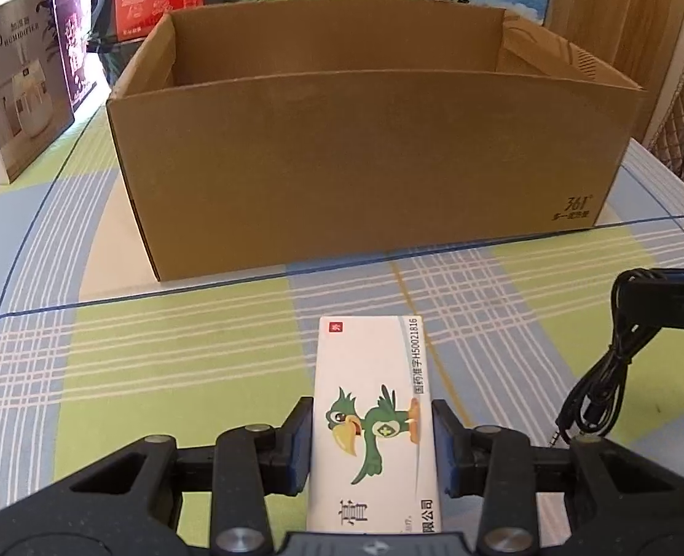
### Find the distance between point (50, 467) and the camera. Use cm. Digits only.
18.9

### Find the distance between point (146, 328) and the camera. Use cm. Digits only.
25.9

### Find the distance between point (465, 139) and the camera. Use cm. Digits only.
25.1

### Find the distance between point (472, 342) and the camera. Use cm. Digits only.
25.8

### Find the distance between point (111, 436) and the camera. Use cm. Digits only.
20.7

### Find the distance between point (67, 66) and the camera. Use cm. Digits only.
43.9

### Range to point (129, 40) in cm? Digits only.
42.1

